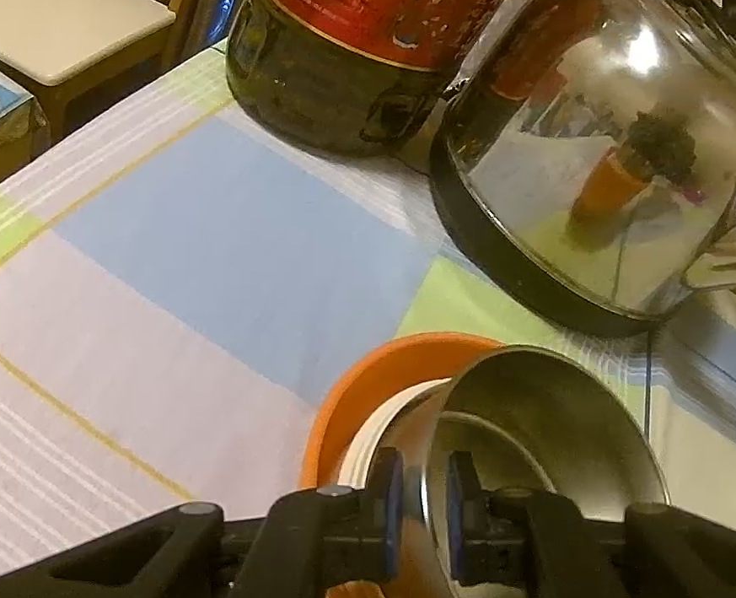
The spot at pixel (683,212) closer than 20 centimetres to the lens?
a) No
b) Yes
a)
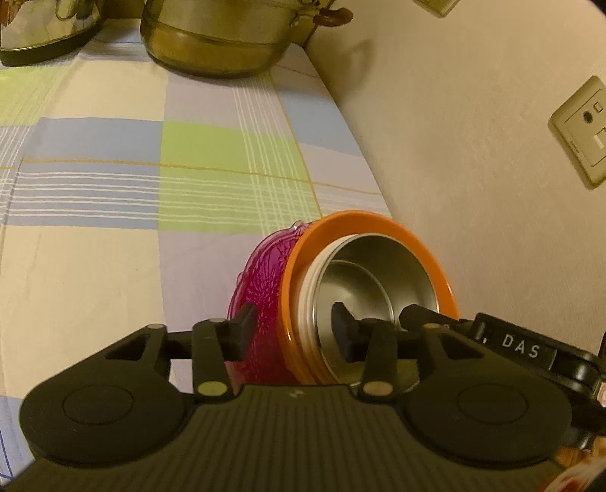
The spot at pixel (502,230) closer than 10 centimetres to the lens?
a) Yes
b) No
b)
